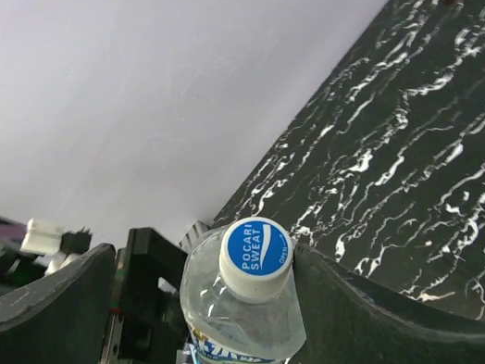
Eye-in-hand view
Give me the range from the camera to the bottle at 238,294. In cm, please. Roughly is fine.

16 centimetres.

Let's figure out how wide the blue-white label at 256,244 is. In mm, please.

24 millimetres.

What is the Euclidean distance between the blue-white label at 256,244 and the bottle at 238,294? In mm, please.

26 millimetres.

